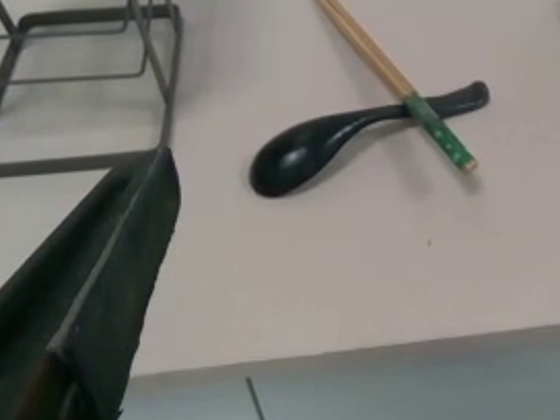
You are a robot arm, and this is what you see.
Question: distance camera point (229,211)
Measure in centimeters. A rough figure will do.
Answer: Roughly 39 cm.

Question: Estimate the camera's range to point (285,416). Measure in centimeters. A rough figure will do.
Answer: I'd say 42 cm.

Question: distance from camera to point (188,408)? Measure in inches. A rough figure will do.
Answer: About 16 in.

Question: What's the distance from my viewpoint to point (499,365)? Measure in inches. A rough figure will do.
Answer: Looks like 15 in.

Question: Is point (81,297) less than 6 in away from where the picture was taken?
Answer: Yes.

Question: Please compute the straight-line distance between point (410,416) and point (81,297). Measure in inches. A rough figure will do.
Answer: It comes to 15 in.

